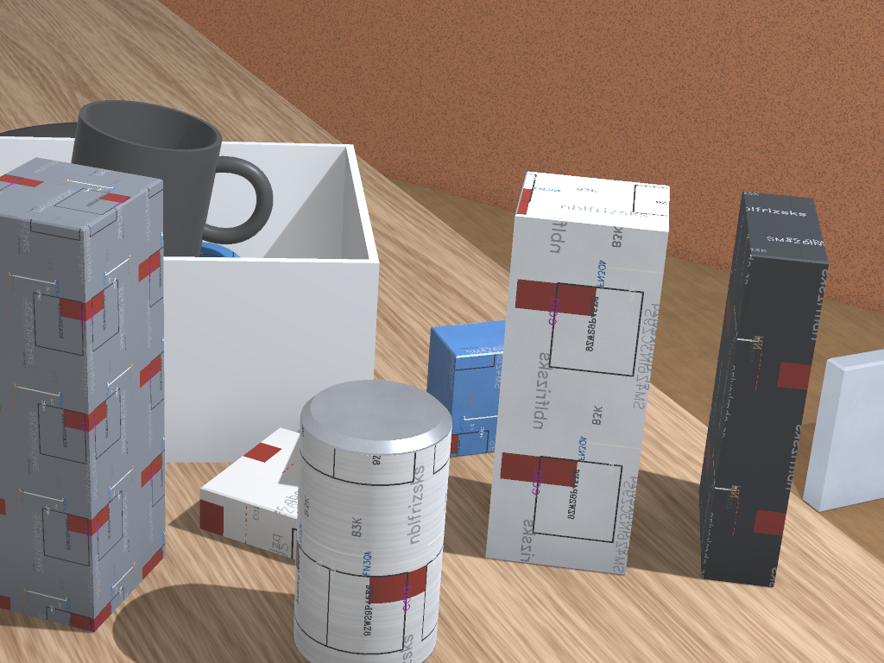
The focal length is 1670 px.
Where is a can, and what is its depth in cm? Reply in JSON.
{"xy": [370, 523], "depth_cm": 71.0}
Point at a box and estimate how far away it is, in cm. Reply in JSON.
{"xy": [80, 389], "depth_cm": 71.8}
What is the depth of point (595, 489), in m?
0.824
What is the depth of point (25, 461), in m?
0.742
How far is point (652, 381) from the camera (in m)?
3.018
